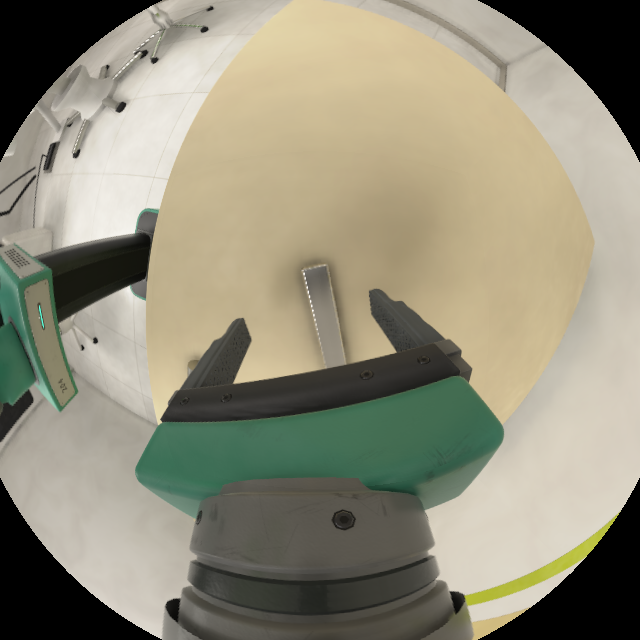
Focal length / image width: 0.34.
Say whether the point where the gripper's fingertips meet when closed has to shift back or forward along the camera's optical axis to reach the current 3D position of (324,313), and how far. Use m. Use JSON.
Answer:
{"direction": "forward", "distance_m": 0.050}

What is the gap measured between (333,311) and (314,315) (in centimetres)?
2.1

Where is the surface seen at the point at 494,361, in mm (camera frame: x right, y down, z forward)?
(323, 77, 301)

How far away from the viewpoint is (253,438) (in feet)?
0.166

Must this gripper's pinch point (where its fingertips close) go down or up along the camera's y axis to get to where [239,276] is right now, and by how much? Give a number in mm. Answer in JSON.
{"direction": "up", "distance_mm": 45}

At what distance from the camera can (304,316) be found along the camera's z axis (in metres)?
0.249

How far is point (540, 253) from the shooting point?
0.220 m

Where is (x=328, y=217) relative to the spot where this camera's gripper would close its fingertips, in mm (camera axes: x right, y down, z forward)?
(20, -103, 20)

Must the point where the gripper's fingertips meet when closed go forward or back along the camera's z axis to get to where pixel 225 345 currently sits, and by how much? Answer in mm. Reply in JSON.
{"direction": "back", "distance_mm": 48}

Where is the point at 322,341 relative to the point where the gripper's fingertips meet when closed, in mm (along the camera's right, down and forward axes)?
(14, 28, 64)

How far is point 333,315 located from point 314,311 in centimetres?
2.2

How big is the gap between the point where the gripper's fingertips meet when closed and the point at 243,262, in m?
0.101

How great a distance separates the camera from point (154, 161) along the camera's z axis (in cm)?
75.6

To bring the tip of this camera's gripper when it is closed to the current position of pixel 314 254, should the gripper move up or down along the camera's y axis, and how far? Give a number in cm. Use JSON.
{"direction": "up", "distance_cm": 6.6}

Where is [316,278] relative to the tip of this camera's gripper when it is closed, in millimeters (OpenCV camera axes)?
(7, -40, 34)

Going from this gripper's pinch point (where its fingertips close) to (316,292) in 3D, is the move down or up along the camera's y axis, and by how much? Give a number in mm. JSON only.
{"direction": "up", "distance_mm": 26}

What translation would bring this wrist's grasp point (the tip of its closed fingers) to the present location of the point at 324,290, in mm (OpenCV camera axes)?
(15, -28, 40)

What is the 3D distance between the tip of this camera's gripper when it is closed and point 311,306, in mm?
48

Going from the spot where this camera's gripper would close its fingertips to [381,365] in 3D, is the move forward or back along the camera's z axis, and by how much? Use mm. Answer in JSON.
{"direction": "back", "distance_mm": 115}

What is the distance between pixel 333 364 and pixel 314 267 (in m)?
0.121
